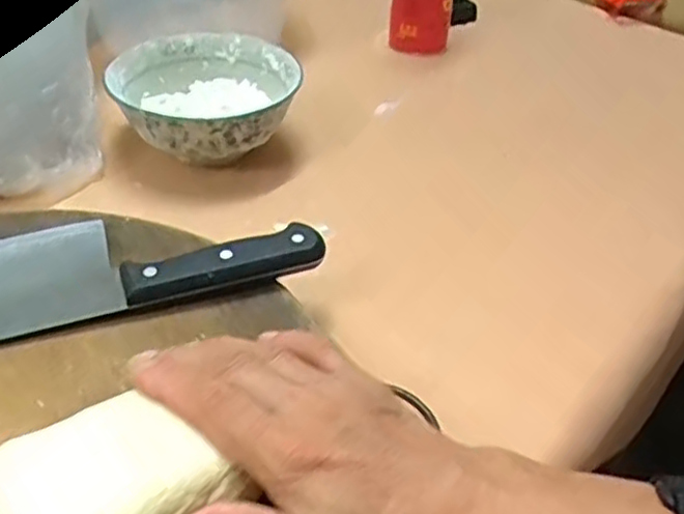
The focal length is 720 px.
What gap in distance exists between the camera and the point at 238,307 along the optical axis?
392 mm

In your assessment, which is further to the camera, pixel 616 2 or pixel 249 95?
pixel 616 2

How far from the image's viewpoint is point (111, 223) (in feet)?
1.446

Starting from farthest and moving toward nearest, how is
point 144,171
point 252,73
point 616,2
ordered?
point 616,2, point 252,73, point 144,171

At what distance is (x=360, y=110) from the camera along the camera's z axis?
2.203ft

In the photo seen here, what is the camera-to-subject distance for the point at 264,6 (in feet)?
2.395

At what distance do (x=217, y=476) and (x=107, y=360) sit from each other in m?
0.116

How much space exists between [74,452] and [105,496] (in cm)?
2.4

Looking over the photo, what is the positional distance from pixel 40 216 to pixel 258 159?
0.600 feet

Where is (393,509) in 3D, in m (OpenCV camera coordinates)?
(0.019, 0.091, 0.262)

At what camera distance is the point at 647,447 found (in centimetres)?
92.7

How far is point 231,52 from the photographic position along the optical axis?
2.030 ft

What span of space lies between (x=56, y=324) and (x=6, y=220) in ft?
0.350

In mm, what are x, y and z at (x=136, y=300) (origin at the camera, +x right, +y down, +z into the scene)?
(-108, 22, 378)

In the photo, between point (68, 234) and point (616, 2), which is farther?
point (616, 2)

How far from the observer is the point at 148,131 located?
1.730 feet

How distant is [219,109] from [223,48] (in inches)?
2.42

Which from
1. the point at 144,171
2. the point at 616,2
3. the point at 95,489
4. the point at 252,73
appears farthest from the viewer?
the point at 616,2

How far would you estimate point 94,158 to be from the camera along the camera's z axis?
0.551 meters

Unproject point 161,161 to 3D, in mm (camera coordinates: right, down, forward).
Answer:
(-142, -75, 566)

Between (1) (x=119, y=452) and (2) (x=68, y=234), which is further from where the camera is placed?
(2) (x=68, y=234)

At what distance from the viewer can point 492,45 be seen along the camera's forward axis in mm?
735

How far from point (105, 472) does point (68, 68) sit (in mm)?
388
